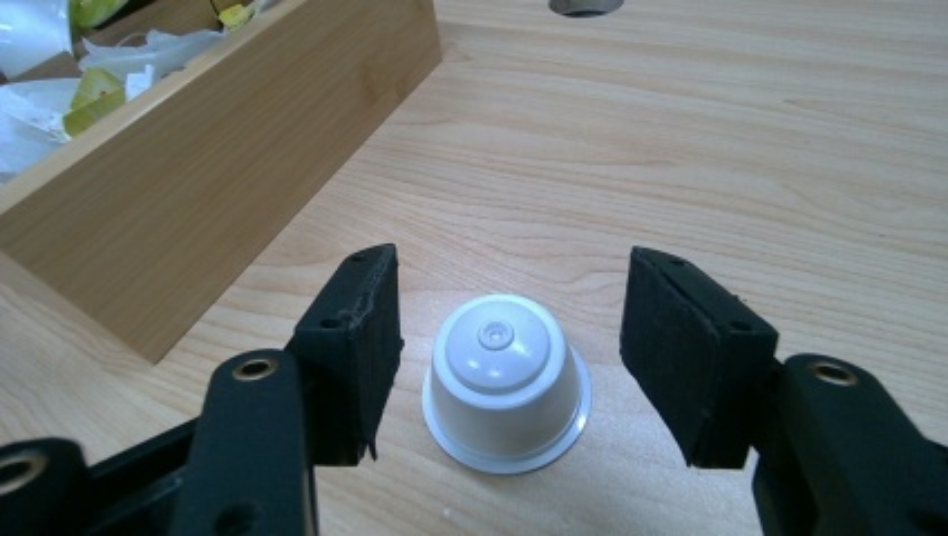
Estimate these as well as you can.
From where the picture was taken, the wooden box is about 0.163 metres away.
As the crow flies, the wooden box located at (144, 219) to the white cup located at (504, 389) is 0.133 metres.
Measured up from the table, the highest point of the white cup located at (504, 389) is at 0.033 metres.
